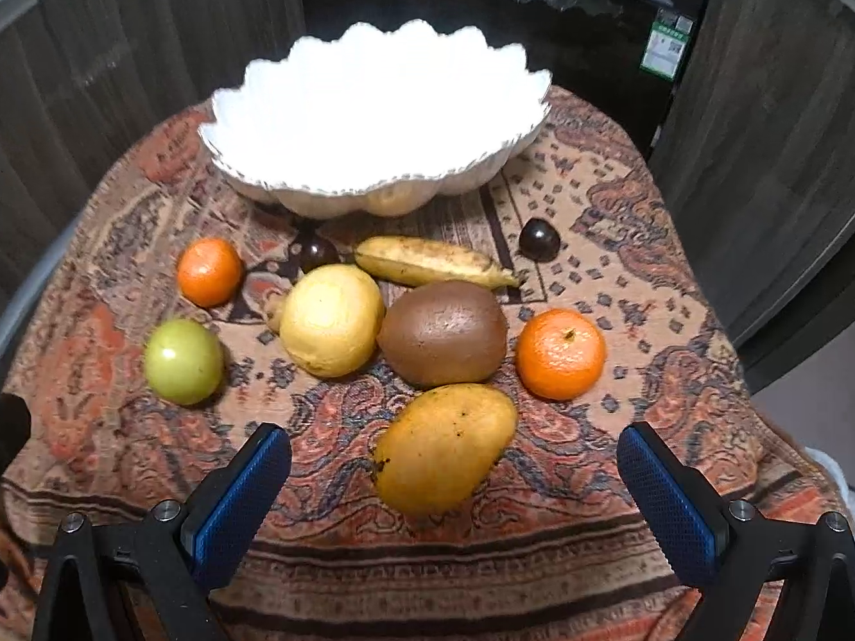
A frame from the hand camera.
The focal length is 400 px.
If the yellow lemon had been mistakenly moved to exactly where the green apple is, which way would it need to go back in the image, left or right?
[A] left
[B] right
[B]
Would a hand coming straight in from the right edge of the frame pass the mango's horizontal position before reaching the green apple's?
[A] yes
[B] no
[A]
